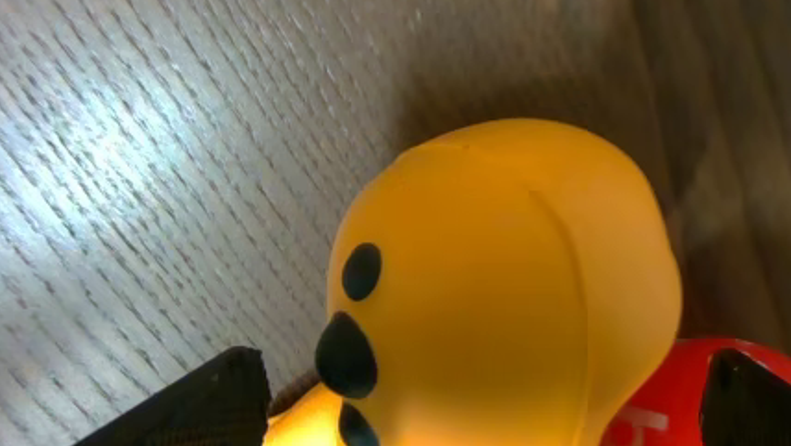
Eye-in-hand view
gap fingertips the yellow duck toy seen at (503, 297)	1.7 cm.
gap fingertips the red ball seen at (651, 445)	5.2 cm.
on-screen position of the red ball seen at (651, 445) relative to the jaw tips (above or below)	Below.
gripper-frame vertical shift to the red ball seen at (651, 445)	Down by 3.3 cm.
